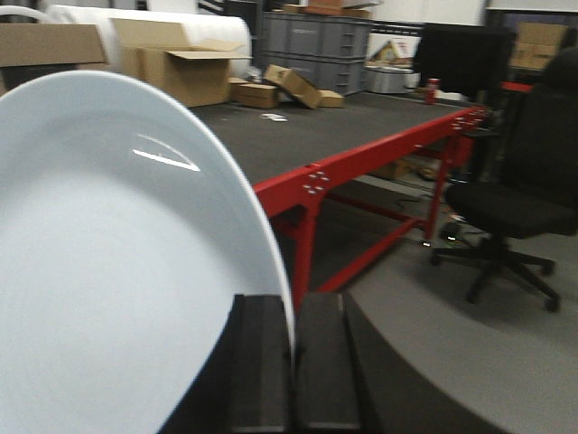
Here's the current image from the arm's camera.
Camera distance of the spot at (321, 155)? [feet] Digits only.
4.5

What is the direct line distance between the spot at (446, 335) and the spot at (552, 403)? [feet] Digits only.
1.4

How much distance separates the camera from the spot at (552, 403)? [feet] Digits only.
5.1

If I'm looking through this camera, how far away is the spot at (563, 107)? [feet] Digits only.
7.0

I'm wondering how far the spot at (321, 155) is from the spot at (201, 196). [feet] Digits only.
4.0

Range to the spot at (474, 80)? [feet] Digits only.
8.3

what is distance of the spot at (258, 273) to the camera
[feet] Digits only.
0.5

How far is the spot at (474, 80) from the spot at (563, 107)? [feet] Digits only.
1.7

